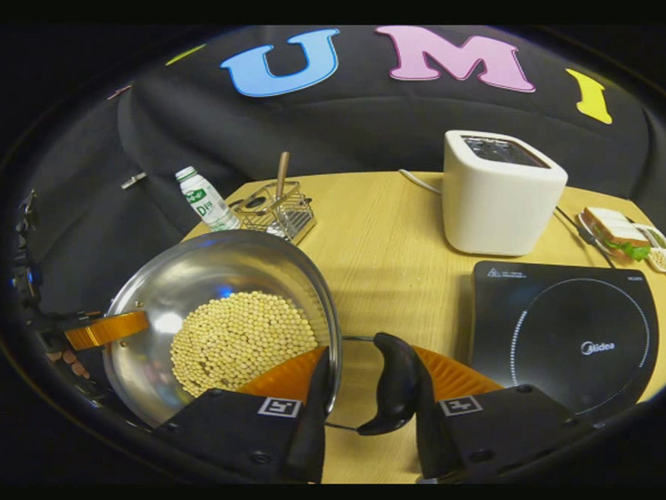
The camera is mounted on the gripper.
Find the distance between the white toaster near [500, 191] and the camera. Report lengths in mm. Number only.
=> 165
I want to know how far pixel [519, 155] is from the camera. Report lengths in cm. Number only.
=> 19.0
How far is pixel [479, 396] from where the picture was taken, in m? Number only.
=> 0.053
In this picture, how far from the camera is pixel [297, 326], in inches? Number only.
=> 7.3
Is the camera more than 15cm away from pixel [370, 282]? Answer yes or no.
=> yes
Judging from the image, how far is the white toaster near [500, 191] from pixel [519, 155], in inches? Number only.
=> 4.7
